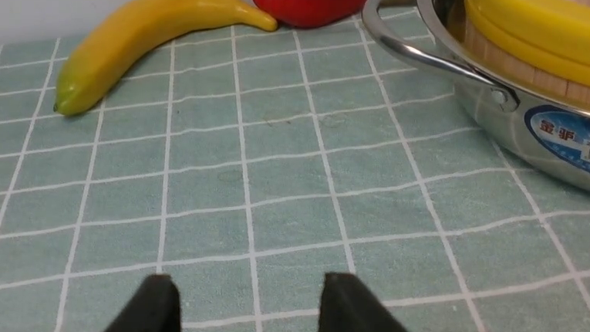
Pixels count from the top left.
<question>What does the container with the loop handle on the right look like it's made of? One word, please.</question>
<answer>Metal</answer>
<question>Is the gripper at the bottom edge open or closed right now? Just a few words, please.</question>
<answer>Open, with nothing between the fingers</answer>
<question>Please determine how far apart the pot located at x=547, y=120 and the spot at x=190, y=195 are. (in millimeters)</question>
<answer>187 millimetres</answer>
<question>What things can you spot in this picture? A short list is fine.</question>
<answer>Toy banana, red object, pot with yellow item inside, checked cloth, gripper fingers</answer>
<question>Answer this for the image: the pot located at x=547, y=120 closer to the camera than the spot at x=1, y=97?</question>
<answer>yes</answer>
<question>Need depth of the spot at x=268, y=25 from the camera. (in millimeters)</question>
<answer>528 millimetres</answer>
